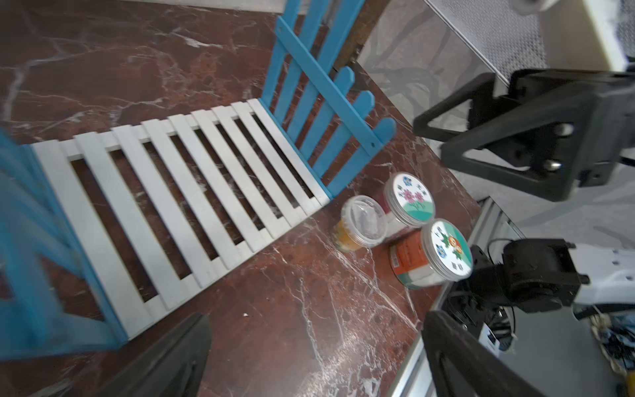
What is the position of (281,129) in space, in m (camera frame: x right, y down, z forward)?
(-0.058, -0.107, 0.376)

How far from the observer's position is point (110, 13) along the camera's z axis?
0.362 metres

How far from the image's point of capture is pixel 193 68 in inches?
15.07

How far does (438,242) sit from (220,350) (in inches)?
11.71

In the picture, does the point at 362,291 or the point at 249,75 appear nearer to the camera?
the point at 362,291

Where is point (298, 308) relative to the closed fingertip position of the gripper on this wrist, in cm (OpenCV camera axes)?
(-2.2, 8.0, 18.5)

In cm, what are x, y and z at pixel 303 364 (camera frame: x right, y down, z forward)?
(-1.5, 17.9, 25.4)

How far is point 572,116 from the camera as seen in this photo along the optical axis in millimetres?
126

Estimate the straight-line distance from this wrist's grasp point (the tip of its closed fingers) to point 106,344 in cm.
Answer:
17.6

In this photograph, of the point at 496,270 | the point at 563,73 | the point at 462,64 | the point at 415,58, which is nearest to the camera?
the point at 563,73

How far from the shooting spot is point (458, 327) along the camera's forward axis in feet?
0.259

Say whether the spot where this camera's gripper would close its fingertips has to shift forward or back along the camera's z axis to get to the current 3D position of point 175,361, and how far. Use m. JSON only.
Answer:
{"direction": "back", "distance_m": 0.021}

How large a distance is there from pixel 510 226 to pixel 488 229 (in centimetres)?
11.3

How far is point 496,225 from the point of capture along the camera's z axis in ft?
1.868

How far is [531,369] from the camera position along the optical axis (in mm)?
395

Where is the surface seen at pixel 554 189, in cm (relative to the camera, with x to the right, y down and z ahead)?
(15.6, -0.5, 14.5)

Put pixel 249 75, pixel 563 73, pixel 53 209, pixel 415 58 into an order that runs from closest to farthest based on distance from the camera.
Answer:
pixel 563 73 → pixel 53 209 → pixel 249 75 → pixel 415 58

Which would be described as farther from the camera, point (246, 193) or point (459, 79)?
point (459, 79)

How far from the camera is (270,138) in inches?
14.67

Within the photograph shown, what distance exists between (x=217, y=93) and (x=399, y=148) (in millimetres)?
409

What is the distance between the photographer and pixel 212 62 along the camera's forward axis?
1.346 ft

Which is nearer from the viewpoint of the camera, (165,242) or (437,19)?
(165,242)

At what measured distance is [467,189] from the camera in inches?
25.66

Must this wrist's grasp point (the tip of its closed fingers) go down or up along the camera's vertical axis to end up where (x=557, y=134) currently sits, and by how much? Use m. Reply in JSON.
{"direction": "up", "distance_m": 0.086}

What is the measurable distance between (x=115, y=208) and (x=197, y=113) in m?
0.158

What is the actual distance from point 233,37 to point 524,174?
540mm

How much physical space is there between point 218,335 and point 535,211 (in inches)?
29.54
